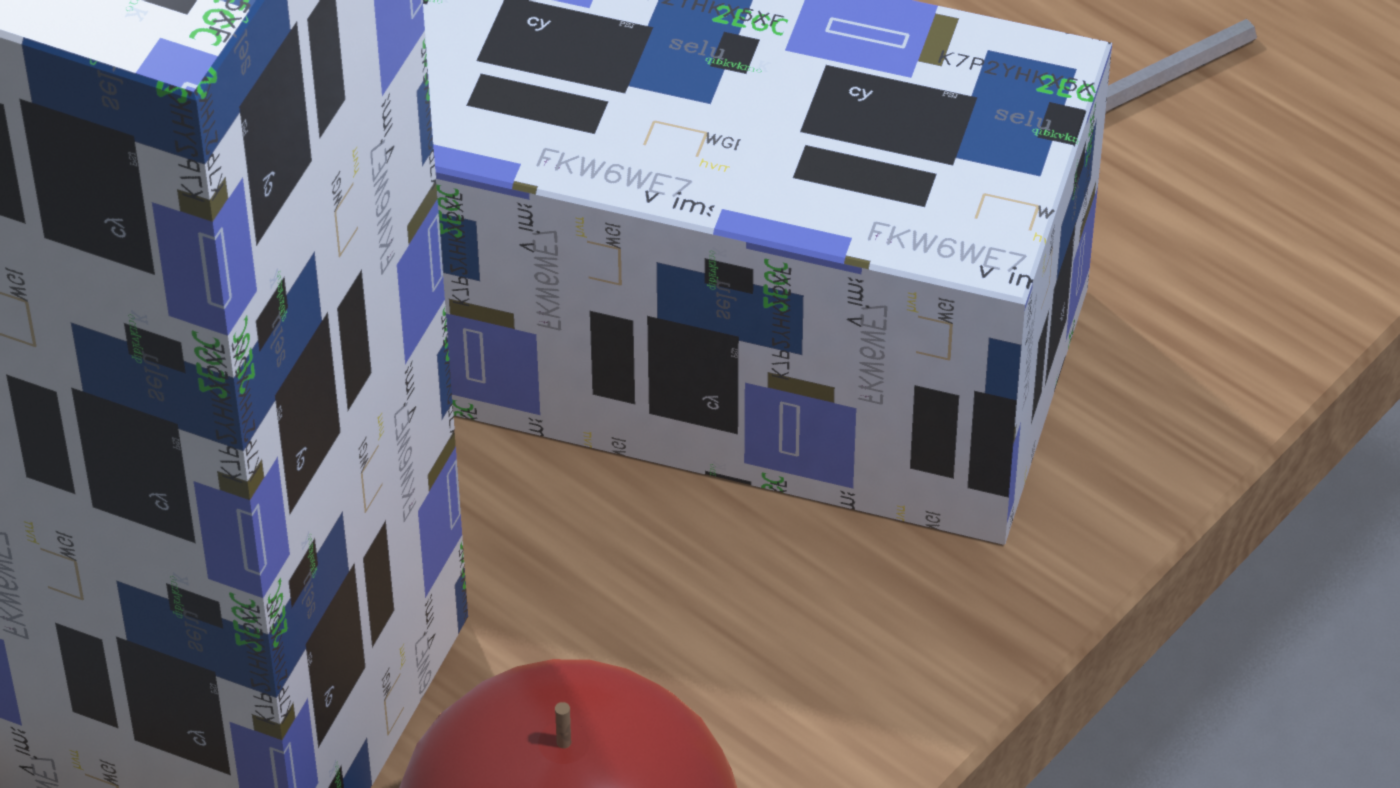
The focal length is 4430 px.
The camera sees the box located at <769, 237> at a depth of 81 centimeters.
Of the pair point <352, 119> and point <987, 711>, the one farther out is point <987, 711>.
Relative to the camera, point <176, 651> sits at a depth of 75 centimeters.
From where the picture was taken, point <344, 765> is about 80 centimeters away.
